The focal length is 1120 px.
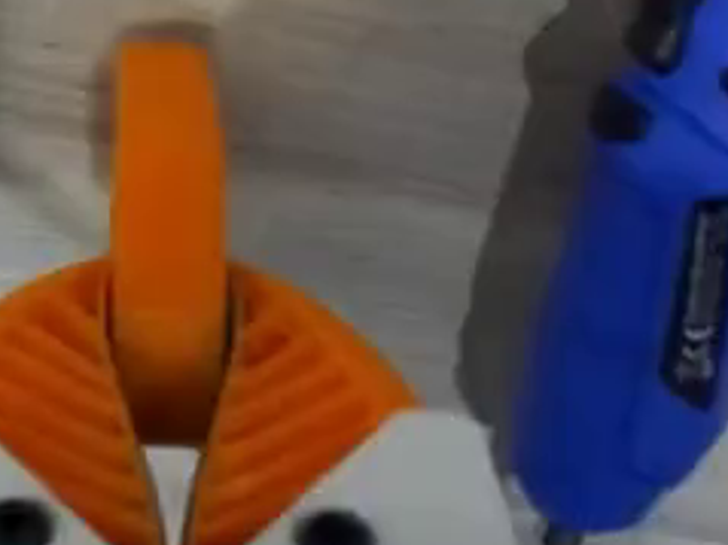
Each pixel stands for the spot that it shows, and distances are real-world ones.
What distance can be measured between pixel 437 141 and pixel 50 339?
0.122 meters

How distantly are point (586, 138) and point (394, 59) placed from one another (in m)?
0.045

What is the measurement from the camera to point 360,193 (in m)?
0.272

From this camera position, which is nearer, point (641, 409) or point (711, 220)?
point (711, 220)

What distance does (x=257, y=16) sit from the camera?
0.246 metres

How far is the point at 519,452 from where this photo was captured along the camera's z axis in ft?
0.902

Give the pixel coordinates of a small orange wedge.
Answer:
(166, 232)

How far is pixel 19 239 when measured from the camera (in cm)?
26.9

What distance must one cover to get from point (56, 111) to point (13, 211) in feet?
0.098

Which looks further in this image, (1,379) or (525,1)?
(525,1)

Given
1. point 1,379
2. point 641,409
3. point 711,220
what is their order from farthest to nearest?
point 641,409
point 711,220
point 1,379

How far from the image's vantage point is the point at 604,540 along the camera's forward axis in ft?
1.104

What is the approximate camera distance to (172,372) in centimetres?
18.1

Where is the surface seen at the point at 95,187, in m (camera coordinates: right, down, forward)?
(-0.065, -0.021, 0.263)

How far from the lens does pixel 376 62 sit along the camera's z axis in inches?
10.02

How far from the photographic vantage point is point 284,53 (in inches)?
9.88

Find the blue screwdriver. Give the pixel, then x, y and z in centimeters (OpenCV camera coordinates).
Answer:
(714, 172), at (6.6, -2.0, 23.1)

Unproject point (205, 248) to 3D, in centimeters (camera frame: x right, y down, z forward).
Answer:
(-2.7, -0.4, 18.5)

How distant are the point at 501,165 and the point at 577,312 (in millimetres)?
41
